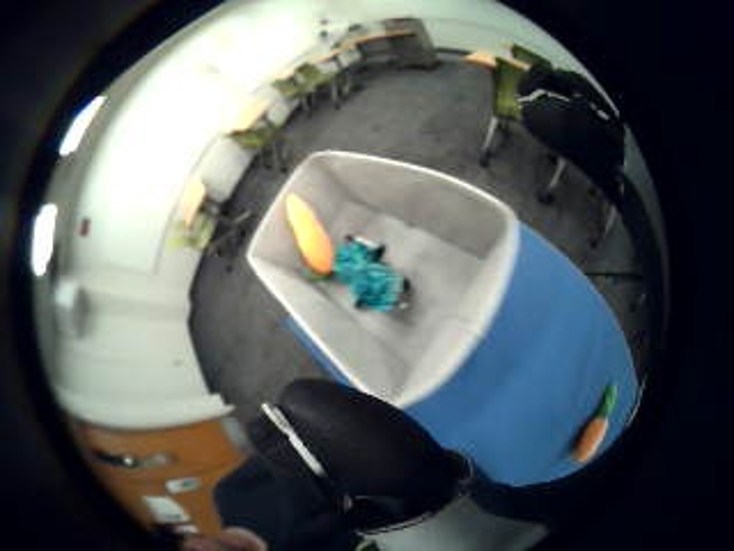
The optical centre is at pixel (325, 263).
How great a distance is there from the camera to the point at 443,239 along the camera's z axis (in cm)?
27.6

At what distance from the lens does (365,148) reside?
4.582 feet

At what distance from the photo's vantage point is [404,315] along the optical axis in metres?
0.287

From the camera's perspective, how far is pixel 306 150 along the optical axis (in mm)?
1844

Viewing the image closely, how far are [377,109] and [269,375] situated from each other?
285.1 centimetres

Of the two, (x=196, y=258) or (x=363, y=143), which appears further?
(x=196, y=258)

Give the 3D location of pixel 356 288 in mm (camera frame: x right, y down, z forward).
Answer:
(51, 41, 294)

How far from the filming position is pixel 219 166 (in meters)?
2.090

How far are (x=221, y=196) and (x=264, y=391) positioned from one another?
2.640 meters

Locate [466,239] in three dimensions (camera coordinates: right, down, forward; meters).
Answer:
(0.207, -0.035, 0.218)

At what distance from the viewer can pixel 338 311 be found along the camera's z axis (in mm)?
336

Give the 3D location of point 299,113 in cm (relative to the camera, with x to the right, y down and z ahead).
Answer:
(-43.1, -239.8, 226.5)

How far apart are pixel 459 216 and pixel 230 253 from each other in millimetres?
2448

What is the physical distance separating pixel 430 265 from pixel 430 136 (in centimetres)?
145.6

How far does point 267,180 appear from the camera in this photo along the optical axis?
6.775 feet

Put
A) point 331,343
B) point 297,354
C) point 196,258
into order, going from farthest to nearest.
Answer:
point 196,258
point 297,354
point 331,343

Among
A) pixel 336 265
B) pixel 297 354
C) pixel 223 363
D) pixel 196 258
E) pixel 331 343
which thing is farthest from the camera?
pixel 196 258

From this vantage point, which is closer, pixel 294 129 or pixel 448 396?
pixel 448 396

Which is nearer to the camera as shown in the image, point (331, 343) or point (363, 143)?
point (331, 343)

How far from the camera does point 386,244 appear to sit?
342 mm

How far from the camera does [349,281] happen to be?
1.012 ft

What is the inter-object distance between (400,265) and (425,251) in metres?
0.053

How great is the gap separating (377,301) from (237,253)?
7.085 feet
